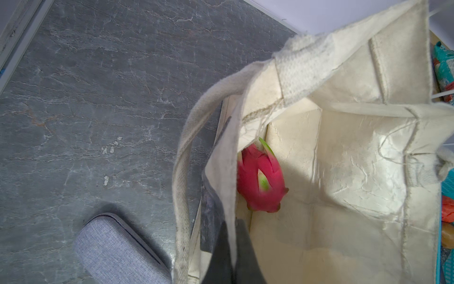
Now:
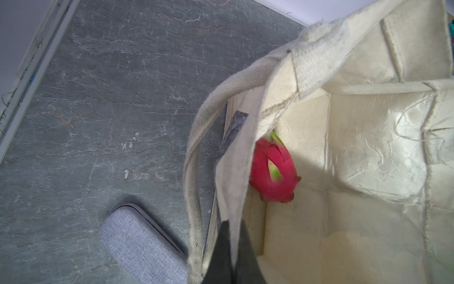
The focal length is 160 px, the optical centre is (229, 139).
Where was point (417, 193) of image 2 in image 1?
[396, 211]
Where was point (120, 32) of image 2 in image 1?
[104, 27]
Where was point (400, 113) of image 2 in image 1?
[384, 136]
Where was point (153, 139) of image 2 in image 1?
[137, 144]
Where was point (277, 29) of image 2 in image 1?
[272, 35]
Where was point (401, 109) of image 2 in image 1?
[386, 132]
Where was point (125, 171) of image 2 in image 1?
[105, 178]
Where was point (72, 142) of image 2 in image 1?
[45, 145]
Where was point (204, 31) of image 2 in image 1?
[196, 33]
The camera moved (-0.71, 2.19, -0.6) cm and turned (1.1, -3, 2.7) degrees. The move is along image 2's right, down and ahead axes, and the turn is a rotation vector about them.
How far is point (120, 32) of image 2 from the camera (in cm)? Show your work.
Same point in image 1: (104, 27)
Lens distortion: small, but non-square pixels can throw off triangulation
Depth by eye ~ 31.9 cm
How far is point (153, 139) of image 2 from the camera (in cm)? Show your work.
Same point in image 1: (137, 144)
Lens distortion: small
With the camera's turn undone = (137, 144) rotated by (-1.1, 3, -2.7) degrees = (148, 151)
Shift in y = 151 - 139 = 12 px
Pixels from centre = 151 - 139 = 12 px
Depth = (focal length * move down - pixels from centre * move ahead) / shift = (160 * 2.19 - 12 * (-0.6)) / 12 = (350.4 - (-7.2)) / 12 = 357.6 / 12 = 29.8 cm
